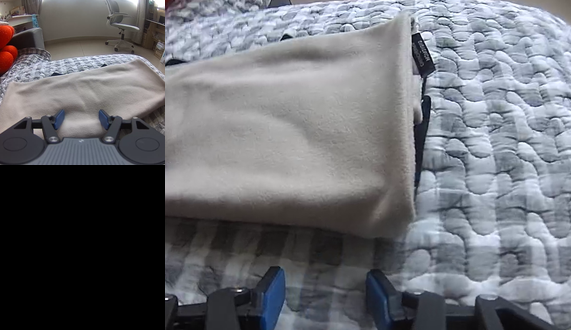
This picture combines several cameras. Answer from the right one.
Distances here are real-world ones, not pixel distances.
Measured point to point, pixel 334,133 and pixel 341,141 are 9 millimeters apart.
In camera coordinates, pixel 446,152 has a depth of 206 millimeters.
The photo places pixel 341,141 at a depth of 190 millimeters.
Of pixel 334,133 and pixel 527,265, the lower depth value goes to pixel 527,265.
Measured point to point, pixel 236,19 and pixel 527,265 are 429 millimeters apart.
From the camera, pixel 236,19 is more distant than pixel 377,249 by 223 millimeters.
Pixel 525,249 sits 160 millimeters from the camera.
